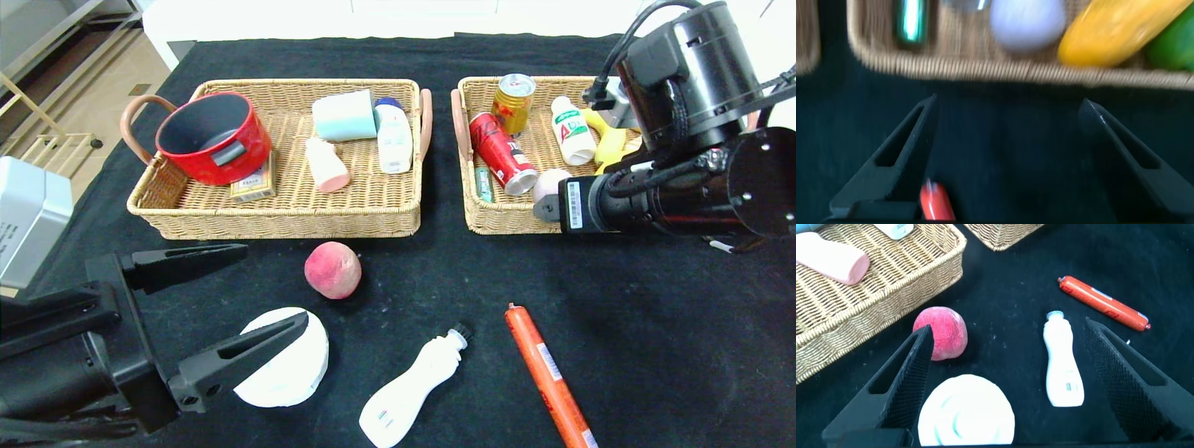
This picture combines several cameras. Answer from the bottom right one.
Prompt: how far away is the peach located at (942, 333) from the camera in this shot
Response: 22.3cm.

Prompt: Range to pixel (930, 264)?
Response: 25.4cm.

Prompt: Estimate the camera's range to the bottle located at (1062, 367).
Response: 26.5cm.

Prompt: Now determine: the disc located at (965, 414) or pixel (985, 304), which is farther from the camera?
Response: Pixel (985, 304).

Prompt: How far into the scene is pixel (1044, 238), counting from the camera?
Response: 41.2cm.

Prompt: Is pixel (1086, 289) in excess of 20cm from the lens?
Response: Yes.

